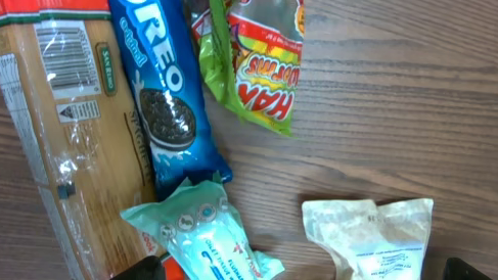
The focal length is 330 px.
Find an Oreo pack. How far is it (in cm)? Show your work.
Pixel: (152, 36)
Opposite edges: (132, 86), (198, 69)
Apparent span = sqrt((198 - 132)**2 + (86 - 69)**2) = 68 px
True span ~ 4.7 cm
Depth = focal length * true span / apparent span = 330 * 4.7 / 68 = 22.8 cm
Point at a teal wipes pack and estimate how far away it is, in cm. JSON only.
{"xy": [191, 222], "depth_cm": 23.7}
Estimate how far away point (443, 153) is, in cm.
33.0
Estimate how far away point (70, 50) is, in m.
0.20
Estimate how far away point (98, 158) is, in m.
0.22
